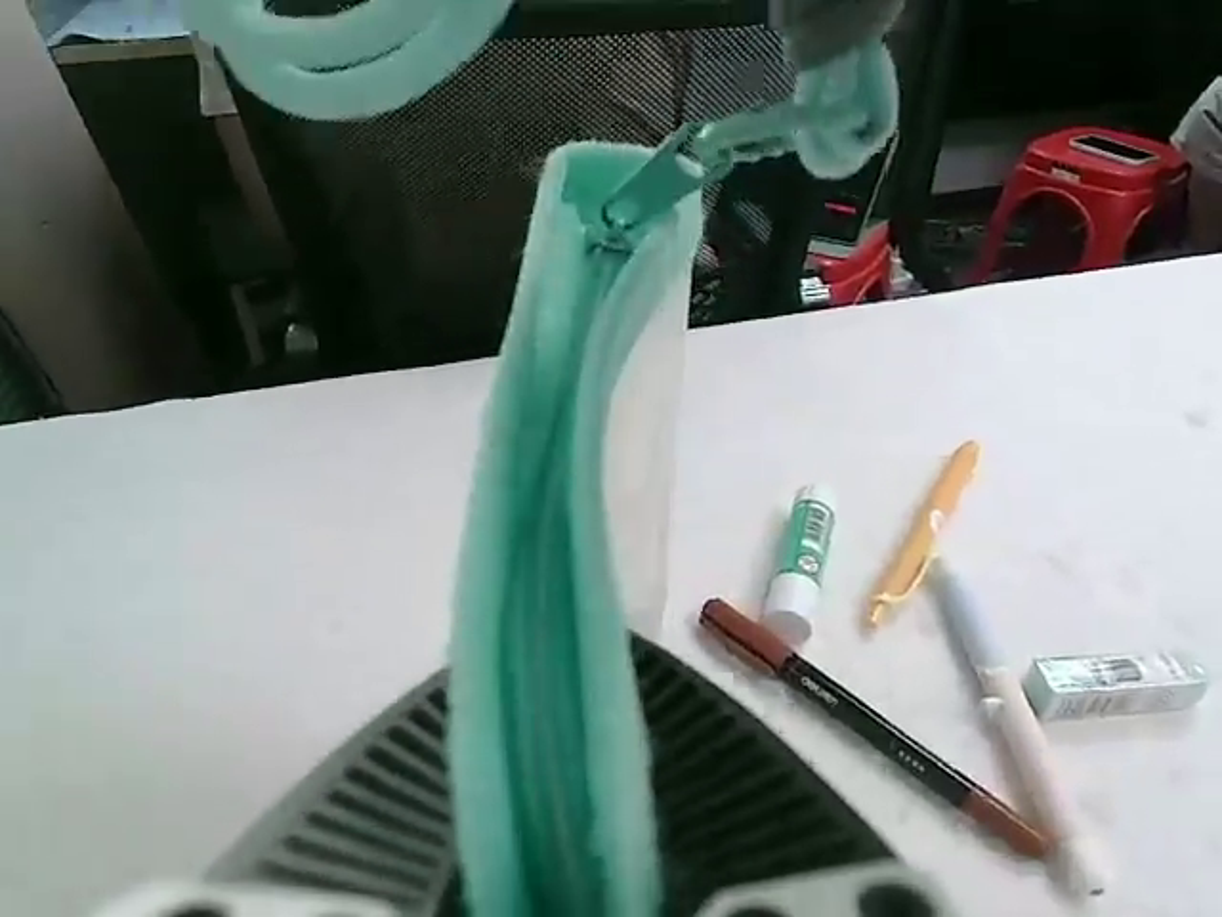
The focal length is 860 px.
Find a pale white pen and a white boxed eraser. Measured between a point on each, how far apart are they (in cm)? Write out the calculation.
Pale white pen: at (1003, 709), depth ≈ 30.7 cm
White boxed eraser: at (1116, 684), depth ≈ 30.7 cm
Difference in the image plane ≈ 4.1 cm
Depth difference = 30.7 - 30.7 = 0.0 cm
Straight-line distance = √(difference in the image plane² + depth difference²) = √(4.1² + 0.0²) = 4.1 cm
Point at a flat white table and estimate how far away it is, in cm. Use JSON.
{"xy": [210, 574], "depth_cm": 37.1}
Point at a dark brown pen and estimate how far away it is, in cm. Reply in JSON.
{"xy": [869, 723], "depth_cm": 30.2}
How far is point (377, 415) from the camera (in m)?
0.46
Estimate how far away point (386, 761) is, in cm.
9.8
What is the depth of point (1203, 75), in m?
2.06
